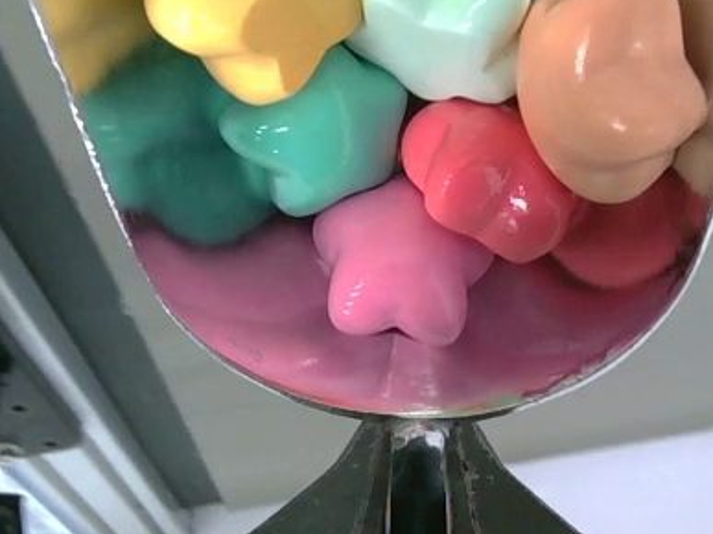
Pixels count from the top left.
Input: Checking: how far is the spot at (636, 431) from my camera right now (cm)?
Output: 53.3 cm
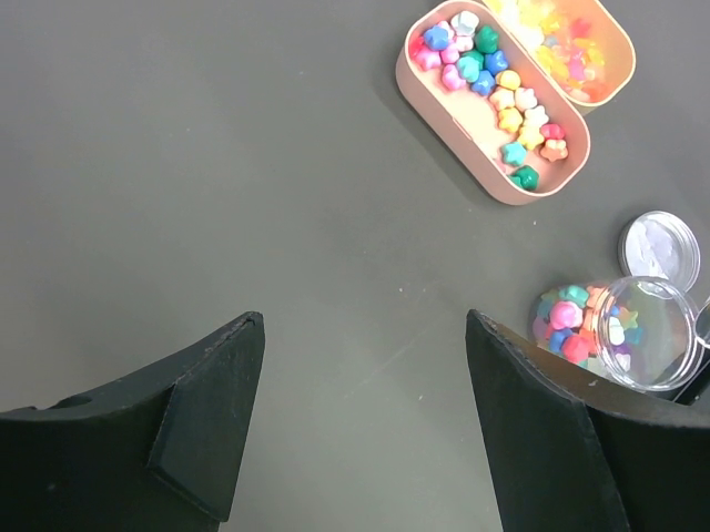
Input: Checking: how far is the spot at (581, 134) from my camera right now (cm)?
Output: 38.9 cm
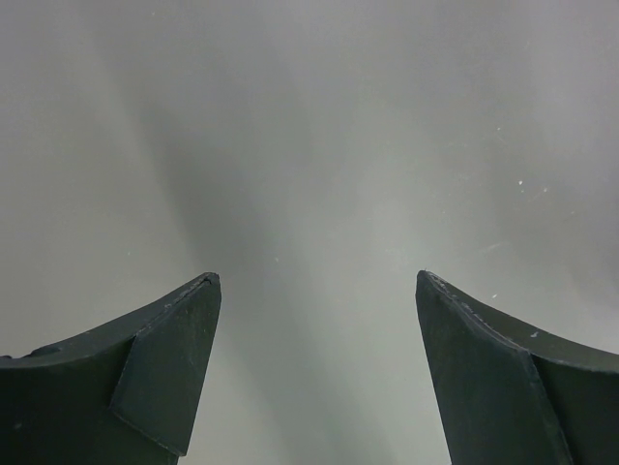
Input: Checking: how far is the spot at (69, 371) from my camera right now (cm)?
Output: 6.1 cm
